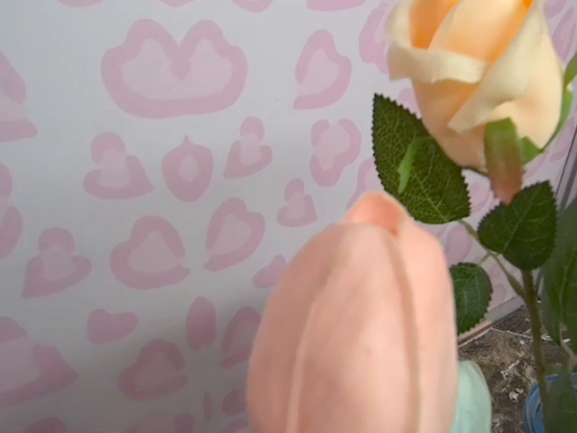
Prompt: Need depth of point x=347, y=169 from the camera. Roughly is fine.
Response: 0.46 meters

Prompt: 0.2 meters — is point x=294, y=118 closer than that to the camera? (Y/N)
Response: N

